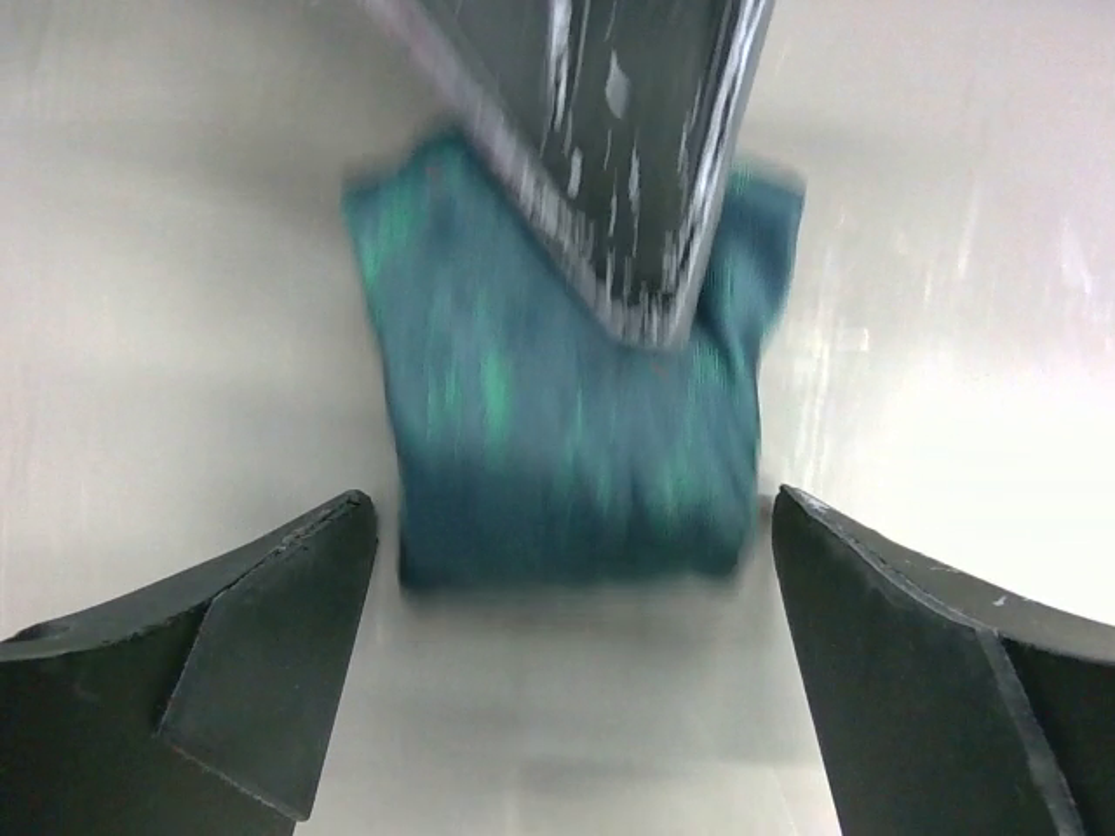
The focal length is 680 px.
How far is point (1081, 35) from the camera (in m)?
0.153
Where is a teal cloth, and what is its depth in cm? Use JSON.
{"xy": [570, 457], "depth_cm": 11.2}
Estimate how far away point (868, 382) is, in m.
0.154
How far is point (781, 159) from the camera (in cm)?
15.4
